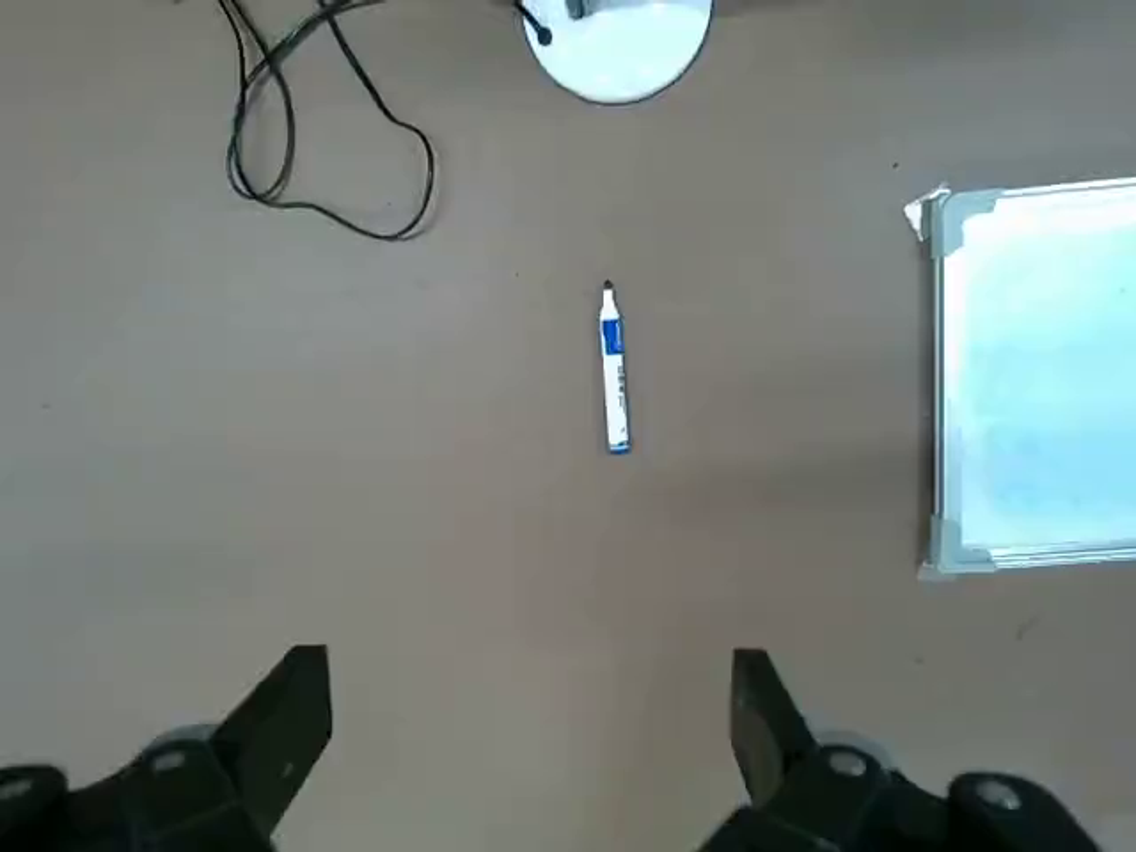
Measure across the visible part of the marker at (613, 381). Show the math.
True size ≈ 13.5 cm
Opposite edges: (608, 281), (618, 453)
Size in pixels = sqrt((618 - 608)^2 + (453 - 281)^2) = 172 px
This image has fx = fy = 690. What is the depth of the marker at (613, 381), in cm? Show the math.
Distance from the camera = focal length * true size / size in pixels = 690 * 13.5 / 172 = 54.2 cm
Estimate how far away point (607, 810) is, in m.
0.611
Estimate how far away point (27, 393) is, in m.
0.578
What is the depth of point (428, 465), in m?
0.571
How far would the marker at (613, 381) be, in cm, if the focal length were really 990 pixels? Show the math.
Distance from the camera = focal length * true size / size in pixels = 990 * 13.5 / 172 = 77.7 cm
